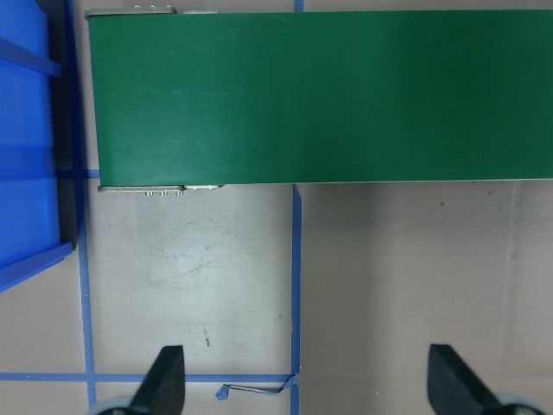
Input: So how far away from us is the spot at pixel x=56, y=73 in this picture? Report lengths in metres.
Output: ~0.418 m
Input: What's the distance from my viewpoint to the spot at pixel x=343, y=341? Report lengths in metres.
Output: ~0.477 m
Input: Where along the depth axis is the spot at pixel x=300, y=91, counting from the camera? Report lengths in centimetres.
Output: ~37.2 cm
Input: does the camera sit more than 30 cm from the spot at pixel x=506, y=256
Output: Yes
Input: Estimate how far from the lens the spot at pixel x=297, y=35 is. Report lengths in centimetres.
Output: ~36.7 cm
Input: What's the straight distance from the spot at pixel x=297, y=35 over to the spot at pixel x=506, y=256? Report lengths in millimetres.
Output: ~337 mm
